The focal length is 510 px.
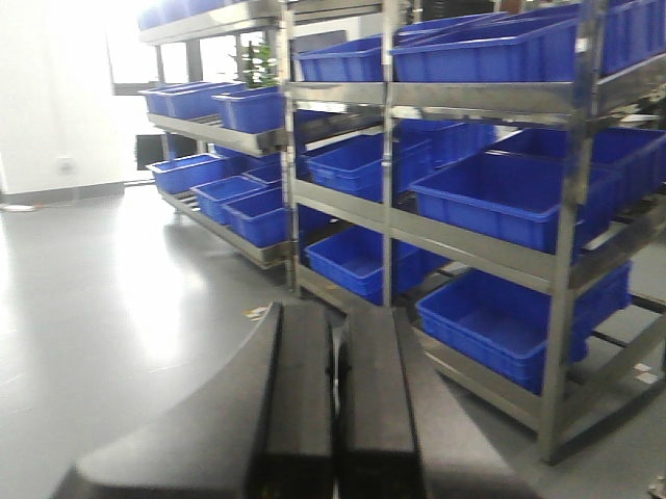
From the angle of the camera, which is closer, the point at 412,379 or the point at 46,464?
the point at 412,379

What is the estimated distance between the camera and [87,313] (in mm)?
2239

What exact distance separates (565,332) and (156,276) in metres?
1.99

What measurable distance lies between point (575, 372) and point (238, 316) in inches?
50.50

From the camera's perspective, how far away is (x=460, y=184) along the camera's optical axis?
5.578ft

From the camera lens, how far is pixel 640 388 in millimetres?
1607

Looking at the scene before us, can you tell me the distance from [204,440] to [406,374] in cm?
3.5

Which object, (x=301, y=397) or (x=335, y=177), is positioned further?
(x=335, y=177)

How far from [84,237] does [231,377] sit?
139.52 inches

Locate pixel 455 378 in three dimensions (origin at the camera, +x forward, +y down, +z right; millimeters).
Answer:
(1593, 469, 412)

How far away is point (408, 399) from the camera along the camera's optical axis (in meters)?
0.08

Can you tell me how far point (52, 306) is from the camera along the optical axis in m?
2.31

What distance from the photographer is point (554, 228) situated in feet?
4.18

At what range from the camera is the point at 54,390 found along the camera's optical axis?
169.7 cm

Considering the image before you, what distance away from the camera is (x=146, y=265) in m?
2.80

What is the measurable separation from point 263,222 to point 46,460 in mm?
1333

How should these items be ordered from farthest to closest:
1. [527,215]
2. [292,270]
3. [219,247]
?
1. [219,247]
2. [292,270]
3. [527,215]

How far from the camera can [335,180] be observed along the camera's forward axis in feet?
6.62

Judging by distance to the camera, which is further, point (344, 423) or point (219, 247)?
point (219, 247)

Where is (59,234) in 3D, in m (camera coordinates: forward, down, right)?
(3.359, 0.050, -1.688)

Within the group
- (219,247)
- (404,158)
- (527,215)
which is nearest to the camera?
(527,215)

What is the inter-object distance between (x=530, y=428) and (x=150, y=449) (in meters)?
1.65

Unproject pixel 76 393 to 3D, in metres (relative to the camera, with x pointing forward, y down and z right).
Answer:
(1.677, 0.539, -0.788)
